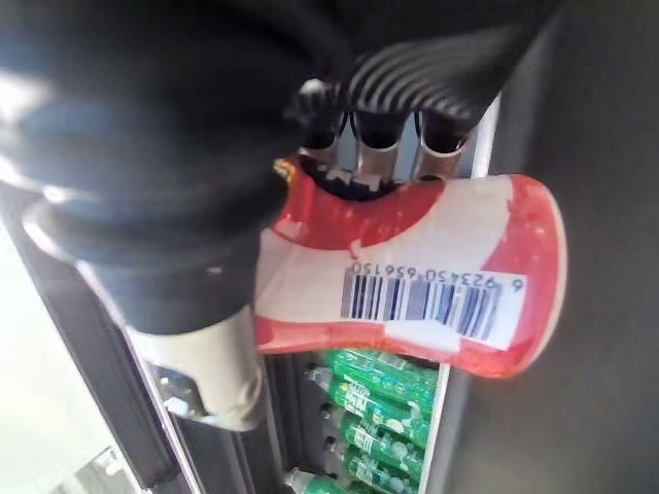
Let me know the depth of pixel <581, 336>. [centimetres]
23.9 cm.

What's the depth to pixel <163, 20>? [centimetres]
4.0 cm.

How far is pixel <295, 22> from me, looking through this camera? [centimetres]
4.6 cm.

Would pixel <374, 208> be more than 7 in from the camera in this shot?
No.

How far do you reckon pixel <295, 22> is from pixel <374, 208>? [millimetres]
54 mm.

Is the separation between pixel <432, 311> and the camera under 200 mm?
Yes.

